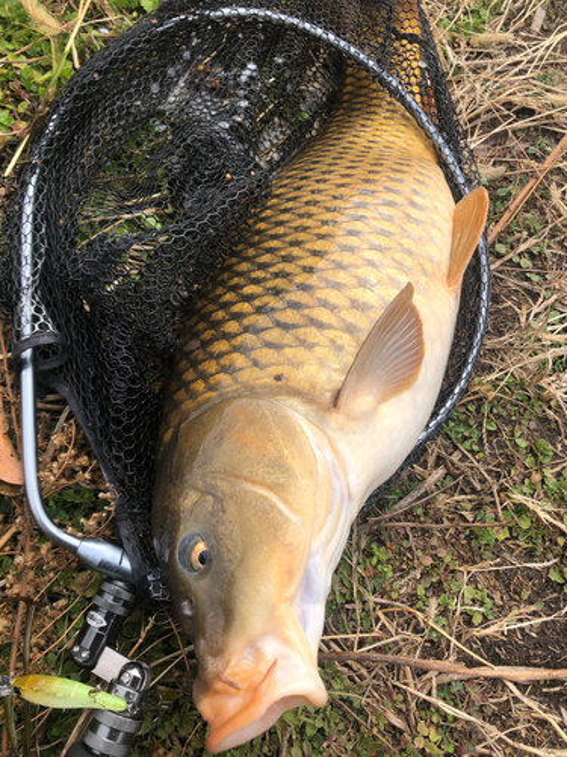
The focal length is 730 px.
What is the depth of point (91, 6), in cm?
69.8
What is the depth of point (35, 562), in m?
0.558
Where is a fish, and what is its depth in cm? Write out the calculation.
Position in the image: (304, 397)
Endpoints: (207, 748), (395, 100)
Size in the image = √((395 - 207)² + (748 - 100)²) = 675 px
Real size ≈ 45.4 cm
Depth = focal length × real size / size in the image = 730 × 45.4 / 675 = 49.1 cm
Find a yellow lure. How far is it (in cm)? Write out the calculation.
Position in the image: (65, 694)
Endpoints: (12, 683), (126, 704)
Size in the image = √((126 - 12)² + (704 - 683)²) = 116 px
Real size ≈ 7.1 cm
Depth = focal length × real size / size in the image = 730 × 7.1 / 116 = 44.7 cm
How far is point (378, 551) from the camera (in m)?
0.673
